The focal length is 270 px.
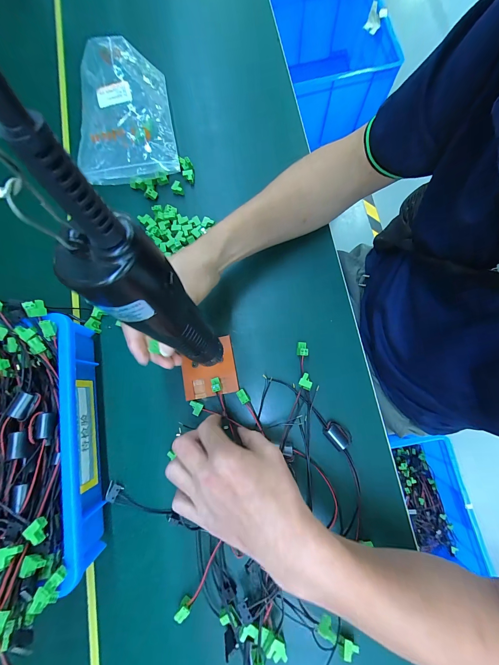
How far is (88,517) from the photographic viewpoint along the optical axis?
300 millimetres

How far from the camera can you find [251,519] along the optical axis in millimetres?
225

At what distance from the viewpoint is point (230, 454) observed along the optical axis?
0.815 ft

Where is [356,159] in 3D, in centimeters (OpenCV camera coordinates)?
(12.8, -20.6, 32.0)

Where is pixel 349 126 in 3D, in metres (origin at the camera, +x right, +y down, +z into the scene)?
(0.360, -0.744, 0.967)

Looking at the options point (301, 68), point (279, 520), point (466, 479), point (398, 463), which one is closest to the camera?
point (279, 520)

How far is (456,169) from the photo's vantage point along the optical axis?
9.40 inches

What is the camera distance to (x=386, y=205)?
0.477 metres

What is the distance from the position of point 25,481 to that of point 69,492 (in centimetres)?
5.1

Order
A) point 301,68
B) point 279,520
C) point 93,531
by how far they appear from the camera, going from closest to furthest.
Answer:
point 279,520 → point 93,531 → point 301,68

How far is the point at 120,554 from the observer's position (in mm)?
332

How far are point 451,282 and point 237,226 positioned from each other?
233mm

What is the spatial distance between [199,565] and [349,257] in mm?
518

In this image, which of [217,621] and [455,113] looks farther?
[217,621]

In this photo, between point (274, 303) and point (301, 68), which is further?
point (301, 68)

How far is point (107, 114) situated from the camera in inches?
16.09

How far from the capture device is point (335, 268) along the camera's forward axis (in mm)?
387

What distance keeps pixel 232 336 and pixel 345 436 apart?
0.634ft

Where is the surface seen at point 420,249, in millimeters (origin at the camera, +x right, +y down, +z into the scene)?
(204, -99, 320)

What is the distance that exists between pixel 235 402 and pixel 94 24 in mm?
1031

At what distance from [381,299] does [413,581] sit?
1.115ft

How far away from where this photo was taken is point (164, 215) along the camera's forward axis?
0.406 meters
